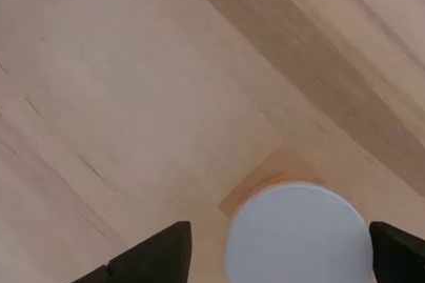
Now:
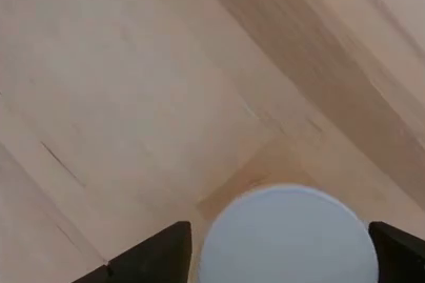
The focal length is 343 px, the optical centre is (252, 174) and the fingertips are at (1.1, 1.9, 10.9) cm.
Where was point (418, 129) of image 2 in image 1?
[415, 128]
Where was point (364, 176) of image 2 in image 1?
[367, 170]
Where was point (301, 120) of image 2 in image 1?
[307, 122]
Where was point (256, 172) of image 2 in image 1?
[269, 170]
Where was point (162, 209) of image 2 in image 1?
[185, 208]
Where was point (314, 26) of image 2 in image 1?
[313, 37]
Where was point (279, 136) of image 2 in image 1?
[287, 137]
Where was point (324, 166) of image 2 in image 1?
[330, 163]
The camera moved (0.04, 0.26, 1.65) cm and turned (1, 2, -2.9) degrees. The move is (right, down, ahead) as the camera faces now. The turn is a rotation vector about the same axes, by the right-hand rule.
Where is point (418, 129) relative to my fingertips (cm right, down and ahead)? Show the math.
Same point in image 1: (415, 128)
Lens distortion: small
Corrected for the turn = (415, 128) rotated by (-1, -2, 2.9) degrees = (402, 143)
Disparity in x = 402 − 418 = -16 px
Pixels from centre = 402 − 252 = 150 px
Depth = (focal length × move right − pixels from centre × move ahead) ÷ disparity = (343 × 0.04 − 150 × 1.65) ÷ (-16) = (13.72 − 247.5) ÷ (-16) = -233.78 ÷ (-16) = 14.6 cm
Right of the camera = (x − centre x) × depth ÷ focal length = (418 − 252) × 14.6 ÷ 343 = 7.1 cm
Down from the camera = (y − centre y) × depth ÷ focal length = (129 − 174) × 14.6 ÷ 343 = -1.9 cm
Offset = (right, down, depth) − fingertips = (7.1, -1.9, 14.6) − (1.1, 1.9, 10.9) = (6.0, -3.8, 3.7) cm
Between the fingers? no
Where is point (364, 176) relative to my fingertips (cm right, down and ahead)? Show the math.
Same point in image 1: (367, 170)
Lens distortion: small
Corrected for the turn = (367, 170) rotated by (-1, -2, 2.9) degrees = (354, 181)
Disparity in x = 354 − 364 = -10 px
Pixels from centre = 354 − 252 = 102 px
Depth = (focal length × move right − pixels from centre × move ahead) ÷ disparity = (343 × 0.04 − 102 × 1.65) ÷ (-10) = (13.72 − 168.3) ÷ (-10) = -154.58 ÷ (-10) = 15.5 cm
Right of the camera = (x − centre x) × depth ÷ focal length = (364 − 252) × 15.5 ÷ 343 = 5.1 cm
Down from the camera = (y − centre y) × depth ÷ focal length = (176 − 174) × 15.5 ÷ 343 = 0.1 cm
Offset = (right, down, depth) − fingertips = (5.1, 0.1, 15.5) − (1.1, 1.9, 10.9) = (4.0, -1.8, 4.6) cm
Between the fingers? no
